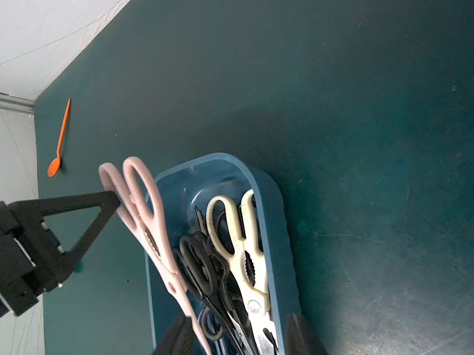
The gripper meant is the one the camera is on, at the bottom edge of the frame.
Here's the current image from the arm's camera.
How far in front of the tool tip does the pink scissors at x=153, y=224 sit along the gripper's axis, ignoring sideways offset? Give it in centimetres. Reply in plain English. About 12.8 centimeters.
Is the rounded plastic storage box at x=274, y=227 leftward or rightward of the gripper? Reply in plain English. For the rounded plastic storage box at x=274, y=227, it's right.
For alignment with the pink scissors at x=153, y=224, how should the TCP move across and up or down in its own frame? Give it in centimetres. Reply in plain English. To center the pink scissors at x=153, y=224 on the tool axis, the gripper moves 6.7 centimeters to the left and 4.1 centimeters down.
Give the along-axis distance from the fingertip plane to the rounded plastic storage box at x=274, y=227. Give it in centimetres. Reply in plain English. 12.5 centimeters forward.
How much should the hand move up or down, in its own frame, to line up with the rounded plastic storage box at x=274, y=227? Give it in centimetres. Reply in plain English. The up/down move of the end effector in its own frame that lines it up with the rounded plastic storage box at x=274, y=227 is 4.1 centimeters down.
